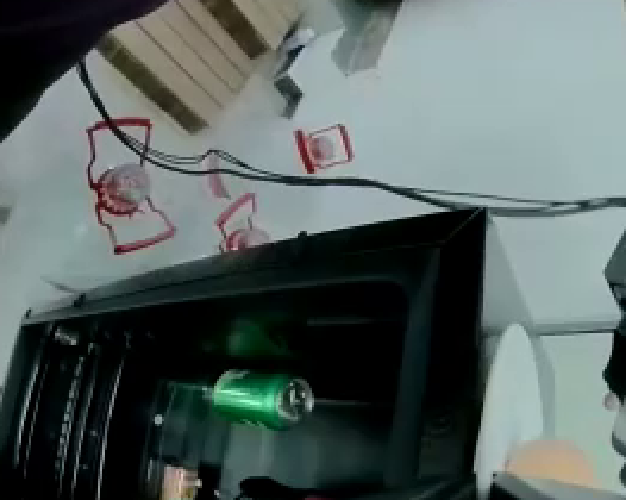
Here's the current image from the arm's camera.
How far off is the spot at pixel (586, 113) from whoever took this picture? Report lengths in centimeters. Approximately 67.9 centimeters
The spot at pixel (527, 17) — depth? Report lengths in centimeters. Approximately 100.5 centimeters
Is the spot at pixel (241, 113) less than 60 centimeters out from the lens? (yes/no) No
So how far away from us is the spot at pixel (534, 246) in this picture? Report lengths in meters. Approximately 0.614 meters
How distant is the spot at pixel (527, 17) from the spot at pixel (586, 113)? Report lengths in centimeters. Approximately 58.3 centimeters
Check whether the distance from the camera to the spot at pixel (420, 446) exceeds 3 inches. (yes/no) Yes
